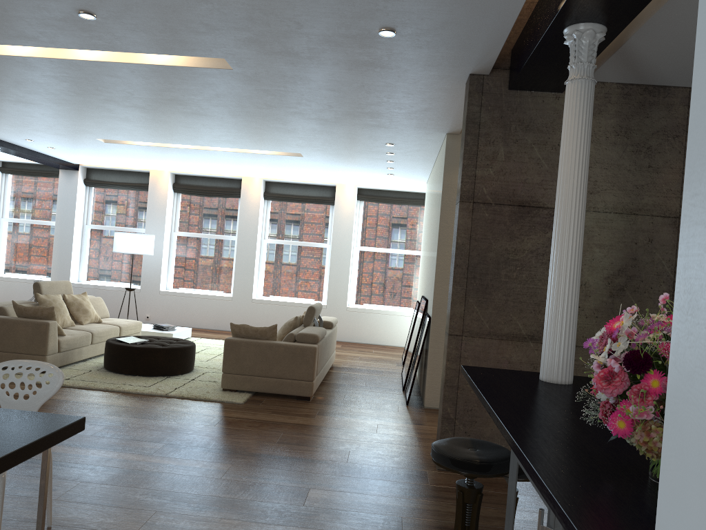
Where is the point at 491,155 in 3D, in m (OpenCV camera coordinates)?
(1.04, -0.82, 4.59)

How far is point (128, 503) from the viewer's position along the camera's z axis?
3.55m

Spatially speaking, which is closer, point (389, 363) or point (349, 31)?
point (349, 31)

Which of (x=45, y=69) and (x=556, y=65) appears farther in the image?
(x=45, y=69)

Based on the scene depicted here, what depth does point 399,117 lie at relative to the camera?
6132mm

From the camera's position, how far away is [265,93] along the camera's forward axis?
5645mm

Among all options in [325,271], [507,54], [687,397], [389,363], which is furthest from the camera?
[325,271]

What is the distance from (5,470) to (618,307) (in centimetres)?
400

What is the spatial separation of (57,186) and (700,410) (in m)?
13.4

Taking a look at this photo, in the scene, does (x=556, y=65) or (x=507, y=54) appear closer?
(x=556, y=65)

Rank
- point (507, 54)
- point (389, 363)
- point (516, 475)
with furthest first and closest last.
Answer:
point (389, 363)
point (507, 54)
point (516, 475)

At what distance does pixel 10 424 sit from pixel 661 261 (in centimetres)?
424

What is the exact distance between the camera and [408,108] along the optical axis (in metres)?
5.76

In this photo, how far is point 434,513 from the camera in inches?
149

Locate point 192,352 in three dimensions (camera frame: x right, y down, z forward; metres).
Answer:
(-1.94, 1.07, 7.42)

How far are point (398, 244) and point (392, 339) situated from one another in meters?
1.87

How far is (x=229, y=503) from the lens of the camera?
145 inches

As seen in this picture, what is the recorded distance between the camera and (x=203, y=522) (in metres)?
3.38

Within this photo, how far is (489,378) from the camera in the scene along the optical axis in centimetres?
331

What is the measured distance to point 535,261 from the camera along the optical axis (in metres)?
4.57

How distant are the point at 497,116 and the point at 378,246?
24.7 ft

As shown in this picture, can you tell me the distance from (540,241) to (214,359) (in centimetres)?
532

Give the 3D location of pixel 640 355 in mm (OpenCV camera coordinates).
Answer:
(788, 246, 1674)
